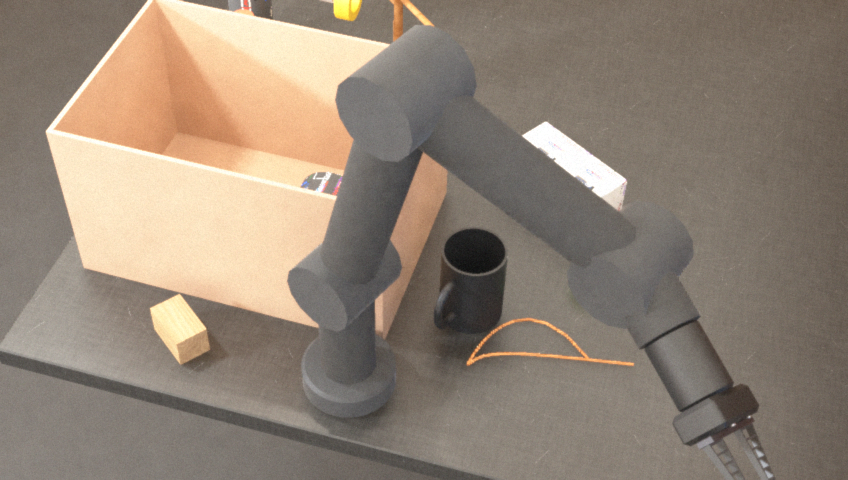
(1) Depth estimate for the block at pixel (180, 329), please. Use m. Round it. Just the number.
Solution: 1.3
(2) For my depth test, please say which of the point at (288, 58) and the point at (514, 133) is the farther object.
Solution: point at (288, 58)
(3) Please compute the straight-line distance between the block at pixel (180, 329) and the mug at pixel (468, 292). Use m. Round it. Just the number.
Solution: 0.3
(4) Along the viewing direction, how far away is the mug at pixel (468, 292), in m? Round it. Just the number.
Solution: 1.3
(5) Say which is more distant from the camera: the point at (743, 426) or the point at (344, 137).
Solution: point at (344, 137)
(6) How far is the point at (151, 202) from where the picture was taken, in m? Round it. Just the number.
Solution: 1.3
